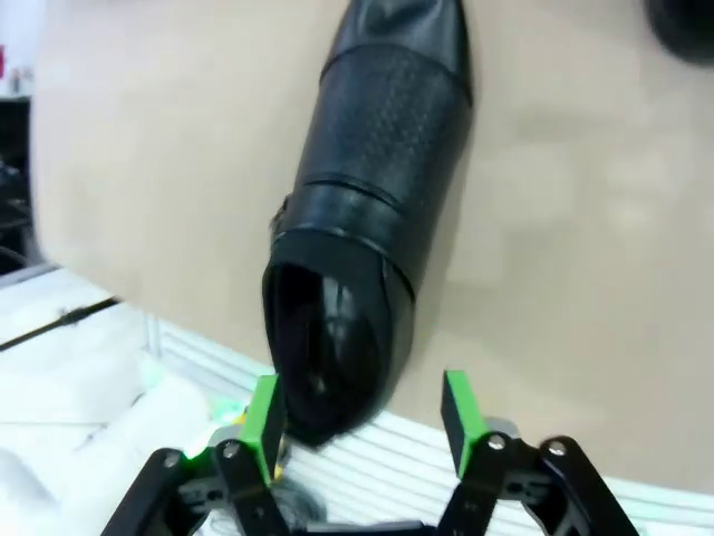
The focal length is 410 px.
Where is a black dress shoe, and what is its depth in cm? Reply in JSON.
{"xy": [353, 228], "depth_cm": 16.3}
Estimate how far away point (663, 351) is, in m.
0.20
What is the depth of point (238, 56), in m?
0.25
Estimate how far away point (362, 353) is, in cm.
18.5
